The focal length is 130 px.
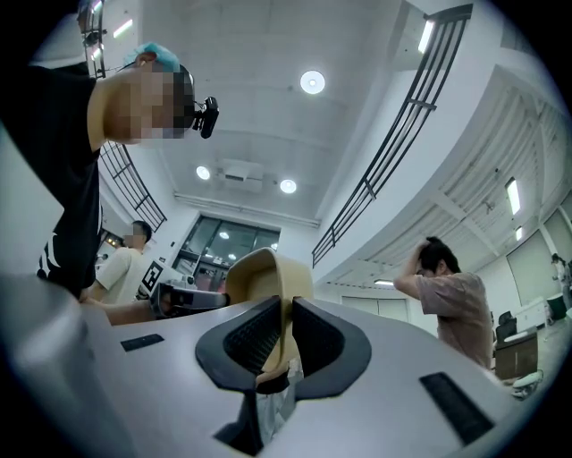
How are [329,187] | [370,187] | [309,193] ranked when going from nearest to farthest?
[370,187] < [329,187] < [309,193]

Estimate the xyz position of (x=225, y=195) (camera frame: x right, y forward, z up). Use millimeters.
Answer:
(-2552, 5079, 1534)

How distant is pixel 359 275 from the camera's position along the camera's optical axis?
328.8 centimetres

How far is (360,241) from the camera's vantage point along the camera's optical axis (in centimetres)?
186.7

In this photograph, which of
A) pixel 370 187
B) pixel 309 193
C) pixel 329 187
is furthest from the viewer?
pixel 309 193

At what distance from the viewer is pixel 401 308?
12.568 ft

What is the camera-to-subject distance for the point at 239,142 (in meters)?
3.533

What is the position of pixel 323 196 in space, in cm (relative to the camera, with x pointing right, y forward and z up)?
(115.2, 421.4, 119.6)

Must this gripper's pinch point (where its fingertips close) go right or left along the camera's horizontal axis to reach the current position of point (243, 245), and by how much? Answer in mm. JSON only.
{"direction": "left", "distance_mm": 1668}

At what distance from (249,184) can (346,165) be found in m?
3.192

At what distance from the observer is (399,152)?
4.512 feet

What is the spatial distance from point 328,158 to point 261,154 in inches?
80.38

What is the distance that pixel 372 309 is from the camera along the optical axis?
3.824 m

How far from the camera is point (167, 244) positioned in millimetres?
3947

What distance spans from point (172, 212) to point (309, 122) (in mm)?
6133

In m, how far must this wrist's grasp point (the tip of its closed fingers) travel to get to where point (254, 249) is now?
4.927

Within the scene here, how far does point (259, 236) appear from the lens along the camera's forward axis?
5156 millimetres

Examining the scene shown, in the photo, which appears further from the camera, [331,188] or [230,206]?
[230,206]

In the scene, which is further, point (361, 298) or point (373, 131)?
point (361, 298)

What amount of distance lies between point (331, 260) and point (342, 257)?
1.673ft

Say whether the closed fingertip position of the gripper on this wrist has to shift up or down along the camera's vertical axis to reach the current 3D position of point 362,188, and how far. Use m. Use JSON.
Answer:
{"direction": "up", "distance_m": 0.902}

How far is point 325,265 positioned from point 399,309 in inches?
158.09

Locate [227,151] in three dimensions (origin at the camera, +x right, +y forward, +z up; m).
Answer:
(-1.977, 3.762, 2.645)

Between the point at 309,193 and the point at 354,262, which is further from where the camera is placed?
the point at 309,193

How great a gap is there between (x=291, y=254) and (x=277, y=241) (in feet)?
2.807

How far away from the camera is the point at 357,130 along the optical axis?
2.417m

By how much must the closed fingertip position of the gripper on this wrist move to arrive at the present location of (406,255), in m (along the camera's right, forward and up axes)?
(2.387, 2.093, -0.395)
